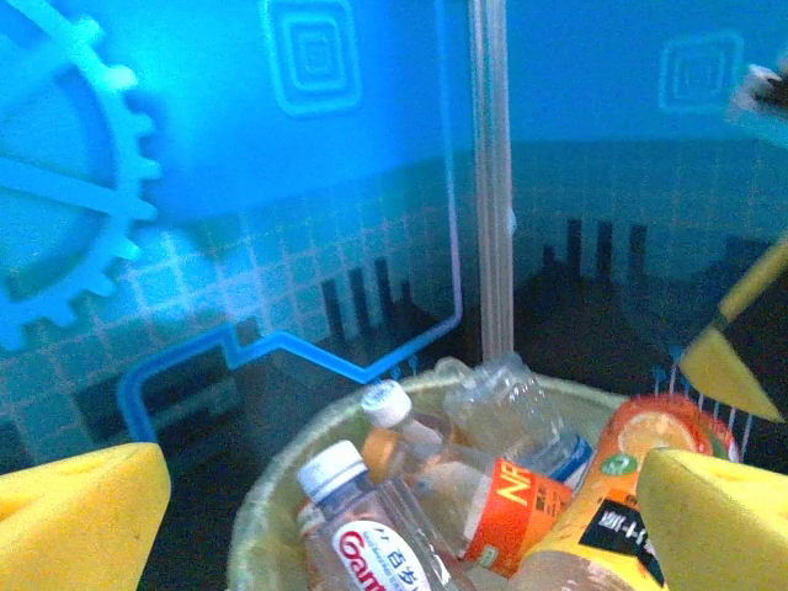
### to point at the bin @ column 266, row 554 how must the gripper move in left right and up down
Give it in metres.
Left: 0.071 metres / down: 0.166 metres.

### Would a 0.2 metres advance of the TCP along its approach vector fall short of the bin @ column 266, row 554? Yes or no?
No.

